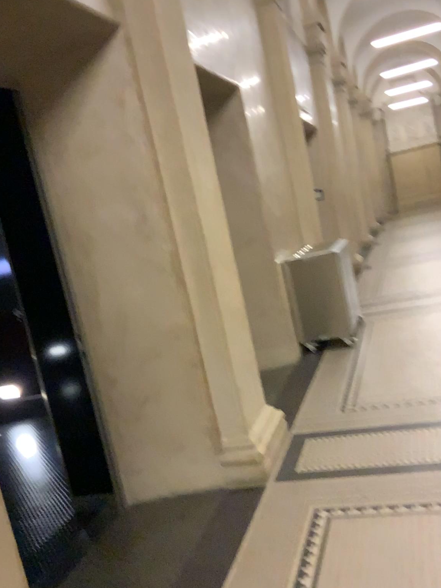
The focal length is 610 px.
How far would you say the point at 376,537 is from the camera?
9.28ft

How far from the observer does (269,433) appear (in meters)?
3.90

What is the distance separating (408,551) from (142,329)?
5.99 ft

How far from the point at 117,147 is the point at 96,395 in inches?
57.7

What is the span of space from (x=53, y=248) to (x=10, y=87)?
2.94 feet

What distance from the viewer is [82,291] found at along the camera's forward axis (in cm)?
358

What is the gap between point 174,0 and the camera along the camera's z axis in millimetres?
3741

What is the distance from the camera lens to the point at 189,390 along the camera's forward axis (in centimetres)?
366

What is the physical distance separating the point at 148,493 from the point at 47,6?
2.73m

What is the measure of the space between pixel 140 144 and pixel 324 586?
2431mm

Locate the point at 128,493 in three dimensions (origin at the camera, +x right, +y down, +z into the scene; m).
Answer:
(-0.57, 1.23, 3.75)

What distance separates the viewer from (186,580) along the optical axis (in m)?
2.81

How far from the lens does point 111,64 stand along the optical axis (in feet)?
11.2

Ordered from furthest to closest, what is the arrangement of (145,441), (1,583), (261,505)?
(145,441) → (261,505) → (1,583)

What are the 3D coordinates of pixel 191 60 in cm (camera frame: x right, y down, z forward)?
(-21, -175, 460)

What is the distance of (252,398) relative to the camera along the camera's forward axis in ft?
12.7

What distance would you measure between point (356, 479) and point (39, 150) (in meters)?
2.58

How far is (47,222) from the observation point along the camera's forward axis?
3.52m

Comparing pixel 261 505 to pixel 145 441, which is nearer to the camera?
pixel 261 505

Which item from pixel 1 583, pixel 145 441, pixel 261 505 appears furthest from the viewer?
pixel 145 441

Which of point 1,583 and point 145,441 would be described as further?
point 145,441

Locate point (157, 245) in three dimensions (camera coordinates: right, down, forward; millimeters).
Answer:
(-366, -279, 3543)
